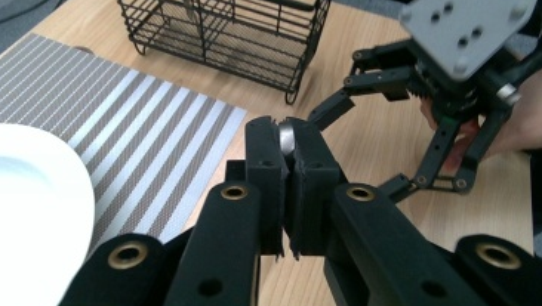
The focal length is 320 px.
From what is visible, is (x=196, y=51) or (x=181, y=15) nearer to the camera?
(x=196, y=51)

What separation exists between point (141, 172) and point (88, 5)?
0.918ft

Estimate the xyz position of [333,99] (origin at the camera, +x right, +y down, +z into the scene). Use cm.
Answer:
(5.0, -4.3, 26.0)

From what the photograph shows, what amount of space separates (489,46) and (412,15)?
43 mm

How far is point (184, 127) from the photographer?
33.4 cm

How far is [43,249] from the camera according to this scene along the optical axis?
254 millimetres

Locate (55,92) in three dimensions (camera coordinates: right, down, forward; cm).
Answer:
(-24.1, -6.8, 34.6)

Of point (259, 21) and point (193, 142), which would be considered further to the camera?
point (259, 21)

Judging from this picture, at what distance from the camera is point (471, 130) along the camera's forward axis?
23.8 centimetres

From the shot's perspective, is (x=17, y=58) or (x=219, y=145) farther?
(x=17, y=58)

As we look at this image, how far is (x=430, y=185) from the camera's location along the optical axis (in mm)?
217

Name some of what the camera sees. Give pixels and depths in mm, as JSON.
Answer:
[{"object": "striped mat", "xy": [128, 127], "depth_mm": 329}]

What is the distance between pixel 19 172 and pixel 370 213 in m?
0.322

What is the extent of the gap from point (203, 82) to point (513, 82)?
284 mm

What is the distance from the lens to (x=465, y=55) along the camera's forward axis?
0.177 meters

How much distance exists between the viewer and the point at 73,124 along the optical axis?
327 mm

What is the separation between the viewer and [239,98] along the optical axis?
0.360m

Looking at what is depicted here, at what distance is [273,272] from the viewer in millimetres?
269
